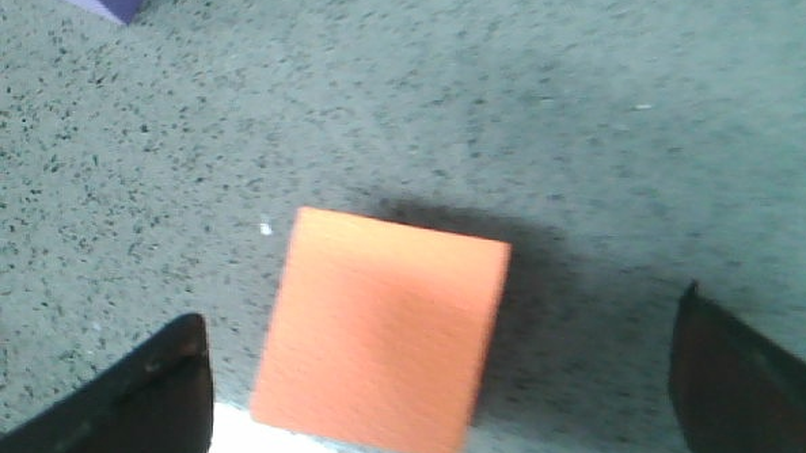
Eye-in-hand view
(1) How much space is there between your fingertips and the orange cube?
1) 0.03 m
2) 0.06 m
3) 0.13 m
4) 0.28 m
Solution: 2
